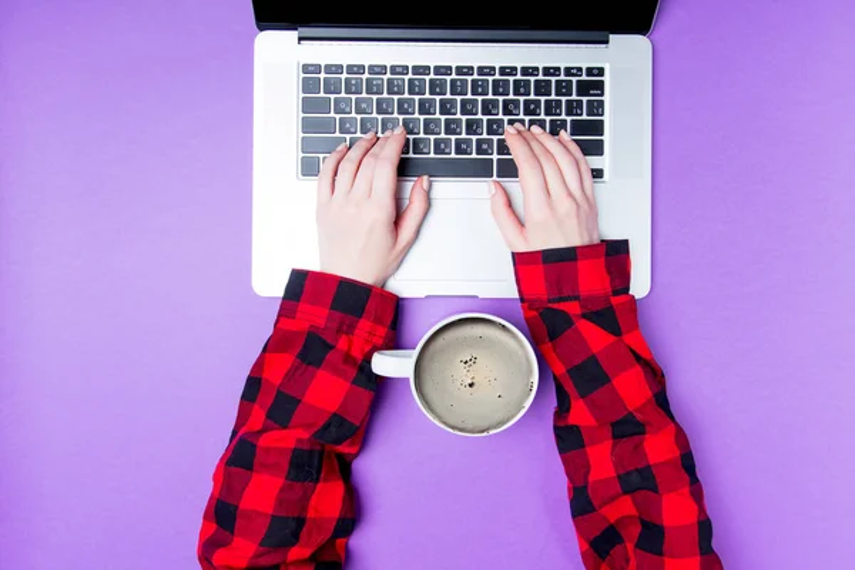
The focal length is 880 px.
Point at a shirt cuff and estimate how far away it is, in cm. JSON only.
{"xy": [341, 305], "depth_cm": 78.4}
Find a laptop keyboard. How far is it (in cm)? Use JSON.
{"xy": [451, 111], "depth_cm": 79.0}
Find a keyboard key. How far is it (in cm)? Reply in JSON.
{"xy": [446, 167], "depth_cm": 78.8}
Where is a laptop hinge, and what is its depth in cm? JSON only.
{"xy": [449, 34], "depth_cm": 79.1}
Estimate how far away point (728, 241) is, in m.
0.830
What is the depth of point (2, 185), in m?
0.822
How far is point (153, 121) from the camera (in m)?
0.822
